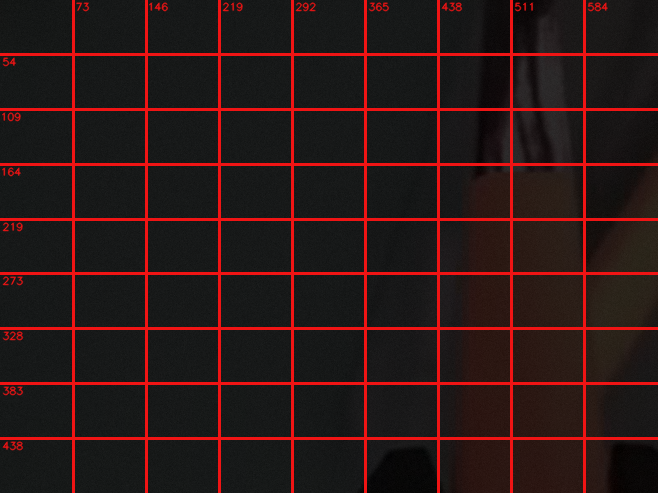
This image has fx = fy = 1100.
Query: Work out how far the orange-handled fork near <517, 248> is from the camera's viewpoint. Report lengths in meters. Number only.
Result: 0.103
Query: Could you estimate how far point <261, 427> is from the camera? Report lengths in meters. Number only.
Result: 0.265
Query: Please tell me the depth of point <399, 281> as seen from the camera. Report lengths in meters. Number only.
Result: 0.259
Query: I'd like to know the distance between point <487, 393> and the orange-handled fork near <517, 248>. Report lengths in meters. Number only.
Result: 0.015
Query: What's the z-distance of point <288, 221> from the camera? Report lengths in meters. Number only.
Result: 0.247
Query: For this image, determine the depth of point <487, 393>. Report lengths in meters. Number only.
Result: 0.097
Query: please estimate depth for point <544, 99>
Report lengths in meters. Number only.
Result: 0.111
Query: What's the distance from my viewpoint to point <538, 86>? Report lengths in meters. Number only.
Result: 0.111
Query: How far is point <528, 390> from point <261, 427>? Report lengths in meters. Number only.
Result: 0.176
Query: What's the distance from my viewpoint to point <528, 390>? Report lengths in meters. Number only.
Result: 0.095
